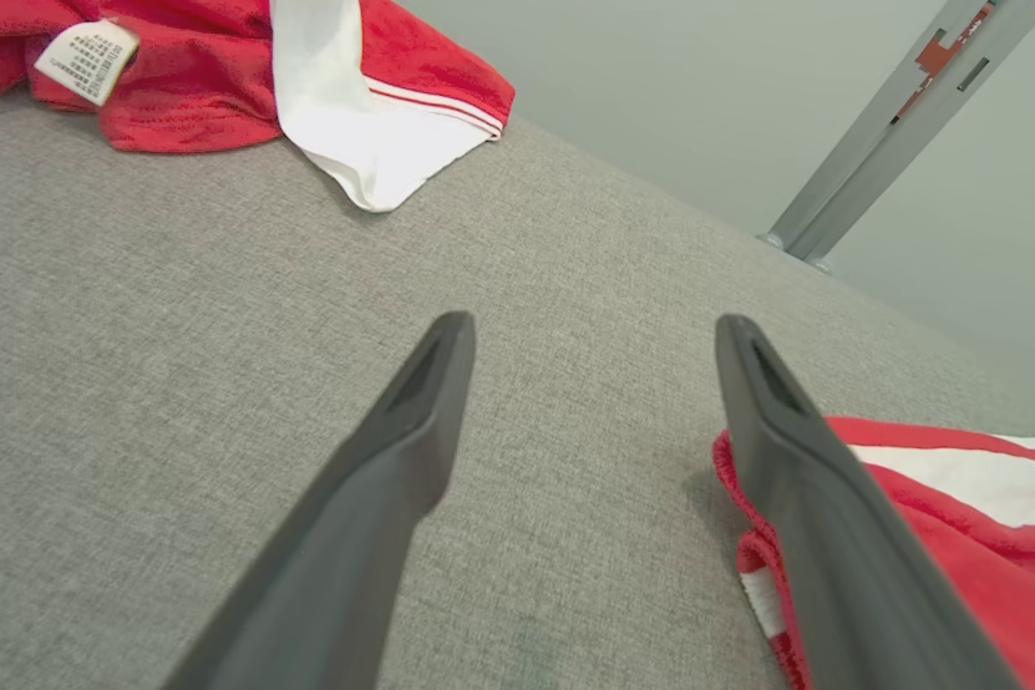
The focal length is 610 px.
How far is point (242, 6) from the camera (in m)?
0.234
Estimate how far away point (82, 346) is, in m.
0.170
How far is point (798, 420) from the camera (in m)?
0.083
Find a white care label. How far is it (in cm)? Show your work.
Location: (92, 47)
Endpoints: (67, 87), (106, 21)
Size in pixels = sqrt((106 - 67)^2 + (87 - 21)^2) = 77 px
True size ≈ 2.8 cm
Distance = focal length * true size / size in pixels = 610 * 2.8 / 77 = 22.2 cm
